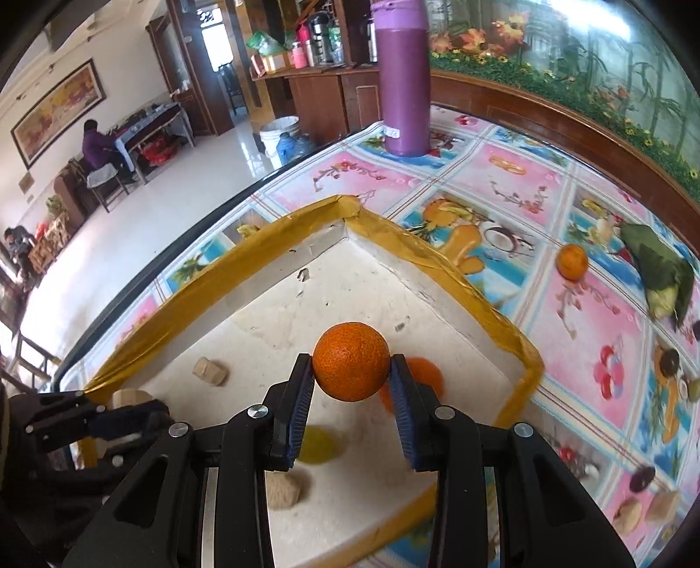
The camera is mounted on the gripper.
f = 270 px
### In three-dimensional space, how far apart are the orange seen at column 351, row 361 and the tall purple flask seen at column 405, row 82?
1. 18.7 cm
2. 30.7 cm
2. 30.7 cm

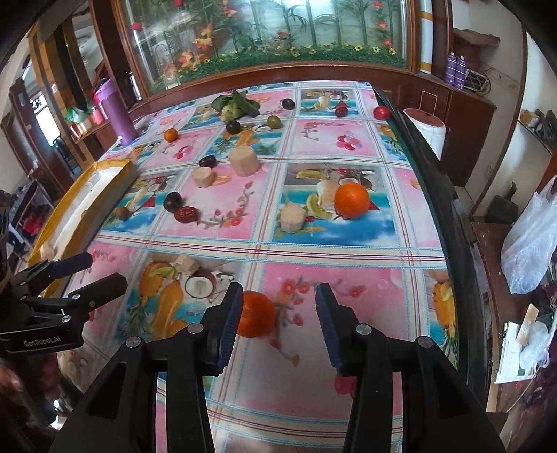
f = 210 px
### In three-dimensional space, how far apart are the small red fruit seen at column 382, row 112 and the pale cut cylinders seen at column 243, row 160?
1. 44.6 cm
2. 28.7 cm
2. 28.7 cm

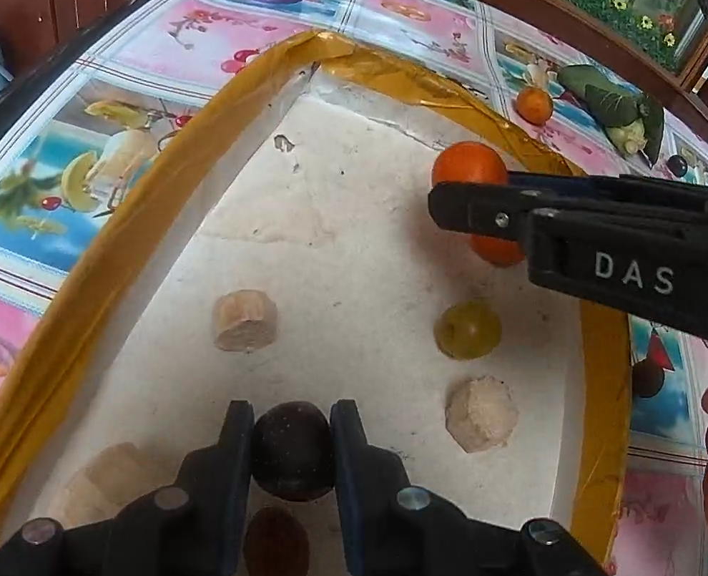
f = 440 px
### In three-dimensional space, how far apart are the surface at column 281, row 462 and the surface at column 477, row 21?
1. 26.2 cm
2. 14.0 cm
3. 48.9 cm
3. 48.9 cm

